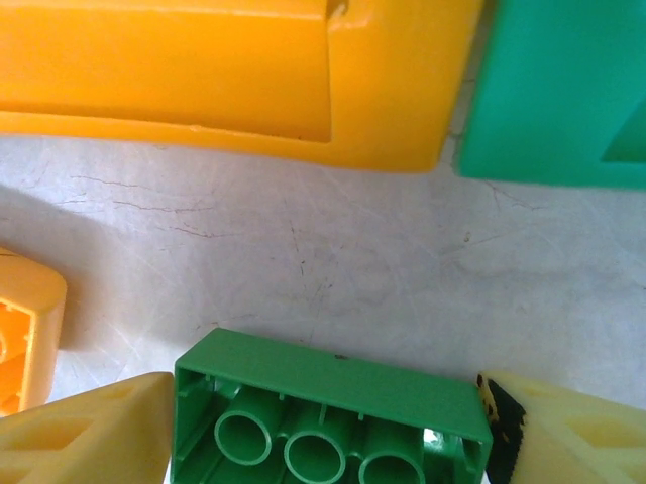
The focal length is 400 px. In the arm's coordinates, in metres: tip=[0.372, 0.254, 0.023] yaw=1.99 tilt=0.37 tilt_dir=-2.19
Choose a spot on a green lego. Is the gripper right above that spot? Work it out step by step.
Green lego: at (275, 412)
Going straight down, the gripper lands at: (324, 392)
Offset right in the picture ≈ -0.010 m
Offset up in the picture ≈ 0.000 m
Picture right, in the arm's axes = (cos(yaw), sin(yaw)) = (cos(1.99), sin(1.99)) = (-0.407, 0.913)
Picture up, in the arm's axes = (-sin(yaw), cos(yaw)) = (-0.913, -0.407)
Move = offset right × picture right + offset up × picture up = -0.010 × (-0.407, 0.913) + 0.000 × (-0.913, -0.407) = (0.004, -0.009) m
Target = tip + move = (0.372, 0.254) + (0.004, -0.009) = (0.376, 0.245) m
Length of the move = √(0.004² + (-0.009)²) = 0.010 m
Lined up (within 0.02 m)? 0.010 < 0.02, so yes
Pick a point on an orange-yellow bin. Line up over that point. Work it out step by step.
Orange-yellow bin: at (337, 83)
Going straight down, the gripper lands at: (324, 392)
Offset right in the picture ≈ 0.008 m
Offset up in the picture ≈ 0.061 m
Picture right, in the arm's axes = (cos(yaw), sin(yaw)) = (cos(1.99), sin(1.99)) = (-0.407, 0.913)
Picture up, in the arm's axes = (-sin(yaw), cos(yaw)) = (-0.913, -0.407)
Move = offset right × picture right + offset up × picture up = 0.008 × (-0.407, 0.913) + 0.061 × (-0.913, -0.407) = (-0.059, -0.018) m
Target = tip + move = (0.372, 0.254) + (-0.059, -0.018) = (0.313, 0.236) m
Length of the move = √((-0.059)² + (-0.018)²) = 0.062 m
Lined up before the move (within 0.02 m)? 0.062 ≥ 0.02, so no
